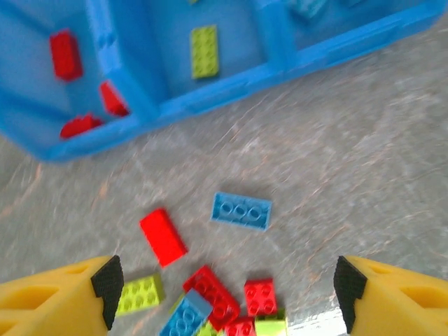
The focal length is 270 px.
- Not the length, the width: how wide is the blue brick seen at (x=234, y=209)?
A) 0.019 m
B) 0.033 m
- B
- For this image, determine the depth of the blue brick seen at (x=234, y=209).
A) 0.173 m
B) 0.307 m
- B
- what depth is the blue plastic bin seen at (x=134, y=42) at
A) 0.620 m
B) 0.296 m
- B
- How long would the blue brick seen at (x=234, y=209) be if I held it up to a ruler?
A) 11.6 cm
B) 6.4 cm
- B
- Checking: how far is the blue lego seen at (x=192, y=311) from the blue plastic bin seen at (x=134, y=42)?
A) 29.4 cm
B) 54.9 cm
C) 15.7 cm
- A
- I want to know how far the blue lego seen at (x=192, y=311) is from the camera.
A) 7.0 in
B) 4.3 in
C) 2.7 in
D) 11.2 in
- D
